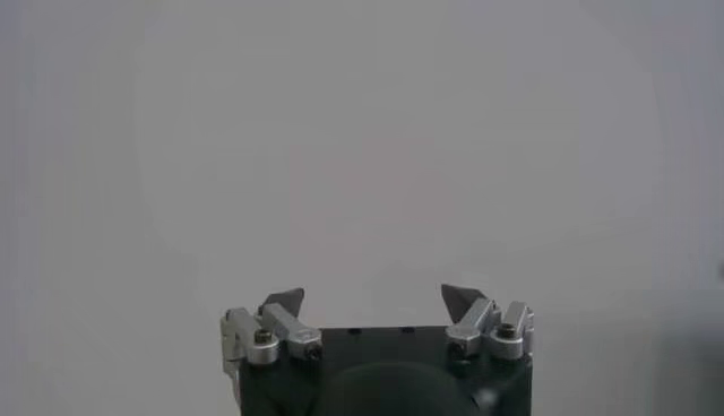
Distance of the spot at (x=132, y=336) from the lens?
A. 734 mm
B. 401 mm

B

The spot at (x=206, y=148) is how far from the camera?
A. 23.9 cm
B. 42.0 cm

B

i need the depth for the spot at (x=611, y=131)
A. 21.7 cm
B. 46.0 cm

B

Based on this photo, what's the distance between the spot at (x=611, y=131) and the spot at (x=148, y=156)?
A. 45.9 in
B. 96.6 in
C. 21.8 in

C

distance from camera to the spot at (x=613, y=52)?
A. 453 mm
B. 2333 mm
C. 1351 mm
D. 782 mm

A

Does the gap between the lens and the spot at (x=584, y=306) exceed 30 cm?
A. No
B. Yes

B

